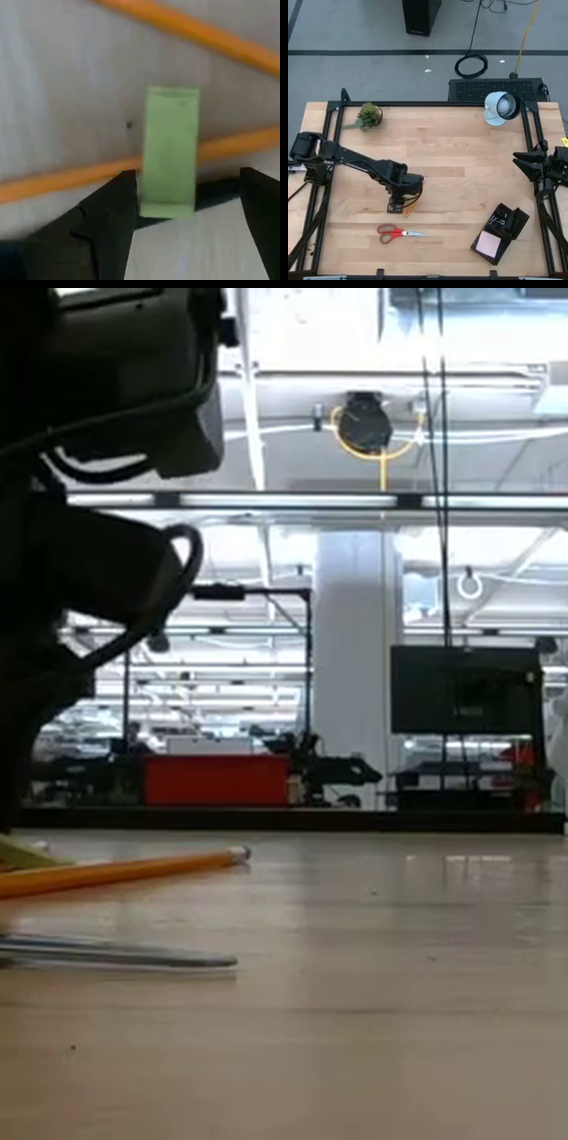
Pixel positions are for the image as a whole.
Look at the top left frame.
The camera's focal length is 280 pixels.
The distance from the fingertips to the light green block at column 169, row 147 is 0.015 meters.
